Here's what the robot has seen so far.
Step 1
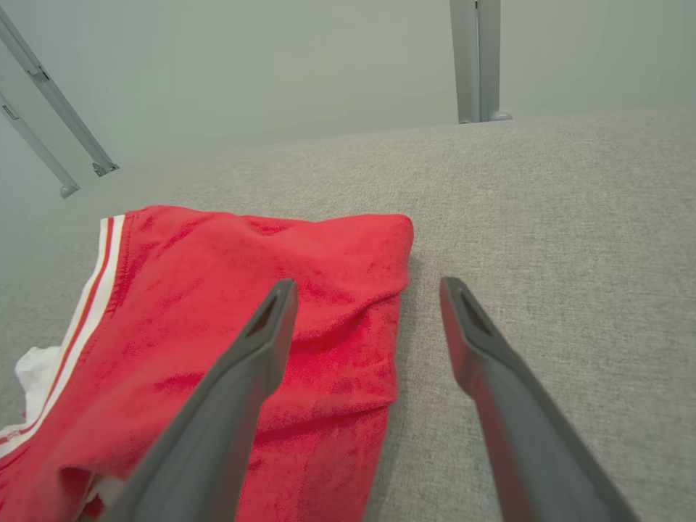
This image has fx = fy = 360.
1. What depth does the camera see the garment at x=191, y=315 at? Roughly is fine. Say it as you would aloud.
nineteen centimetres
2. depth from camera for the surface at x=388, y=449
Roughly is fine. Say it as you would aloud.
fifteen centimetres
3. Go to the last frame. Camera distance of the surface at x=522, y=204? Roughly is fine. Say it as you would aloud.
twenty-three centimetres
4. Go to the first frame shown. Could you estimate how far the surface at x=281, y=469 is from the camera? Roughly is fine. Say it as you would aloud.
twelve centimetres
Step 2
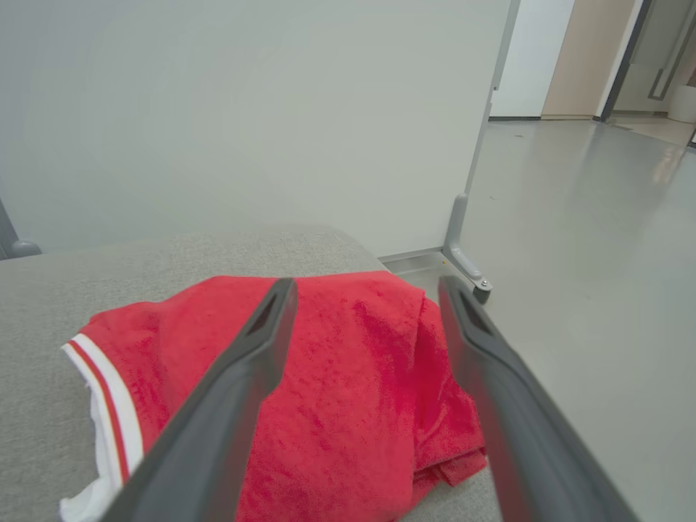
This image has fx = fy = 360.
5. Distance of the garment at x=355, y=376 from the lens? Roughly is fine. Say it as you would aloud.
nineteen centimetres
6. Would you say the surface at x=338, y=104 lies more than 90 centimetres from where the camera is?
nope
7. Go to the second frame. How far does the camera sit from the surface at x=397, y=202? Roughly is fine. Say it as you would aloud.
ninety-two centimetres
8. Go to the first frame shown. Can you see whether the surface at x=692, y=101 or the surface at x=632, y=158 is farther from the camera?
the surface at x=692, y=101
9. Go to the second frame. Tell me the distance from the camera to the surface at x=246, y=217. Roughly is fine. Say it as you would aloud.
seventy-seven centimetres
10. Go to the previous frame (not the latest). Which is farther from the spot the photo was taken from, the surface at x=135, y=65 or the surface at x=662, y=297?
the surface at x=135, y=65
